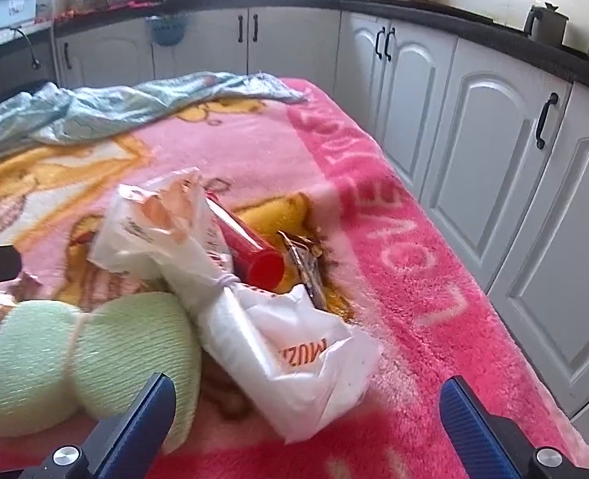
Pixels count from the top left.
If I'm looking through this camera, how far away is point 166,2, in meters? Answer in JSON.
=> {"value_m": 1.293}
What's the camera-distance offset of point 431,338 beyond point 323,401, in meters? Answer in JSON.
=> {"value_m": 0.079}
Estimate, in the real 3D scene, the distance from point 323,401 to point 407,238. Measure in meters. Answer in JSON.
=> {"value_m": 0.182}
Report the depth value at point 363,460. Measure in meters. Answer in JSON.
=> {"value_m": 0.145}
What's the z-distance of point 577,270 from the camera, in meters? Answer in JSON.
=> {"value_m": 0.574}
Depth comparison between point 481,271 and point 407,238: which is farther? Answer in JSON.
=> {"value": "point 481,271"}
